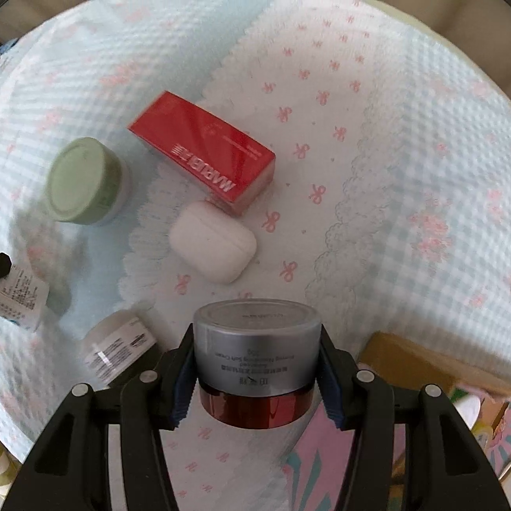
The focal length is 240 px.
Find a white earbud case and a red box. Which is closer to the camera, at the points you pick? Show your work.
White earbud case: pixel (212, 242), depth: about 16.5 cm
Red box: pixel (203, 151), depth: about 14.1 cm
Compare the depths: 14.1 < 16.5
Answer: red box
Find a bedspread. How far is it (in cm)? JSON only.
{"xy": [431, 177], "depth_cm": 16.4}
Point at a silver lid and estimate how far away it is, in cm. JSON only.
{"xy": [256, 346], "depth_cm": 8.0}
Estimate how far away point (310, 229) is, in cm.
16.7
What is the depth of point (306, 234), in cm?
16.7
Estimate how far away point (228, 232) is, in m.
0.164
